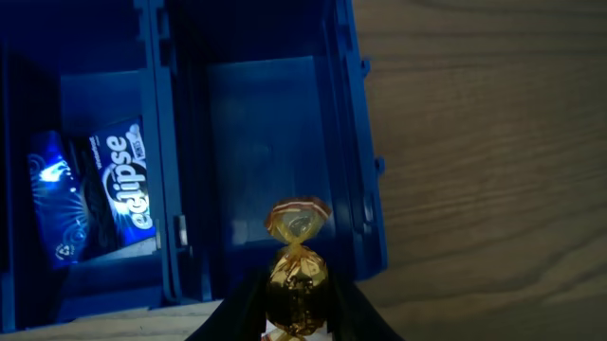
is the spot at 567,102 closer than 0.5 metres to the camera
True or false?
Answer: True
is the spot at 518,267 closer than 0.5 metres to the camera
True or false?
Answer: True
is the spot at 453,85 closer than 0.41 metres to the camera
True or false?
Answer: True
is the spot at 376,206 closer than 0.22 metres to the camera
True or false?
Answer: True
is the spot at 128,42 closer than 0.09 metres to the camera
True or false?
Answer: False
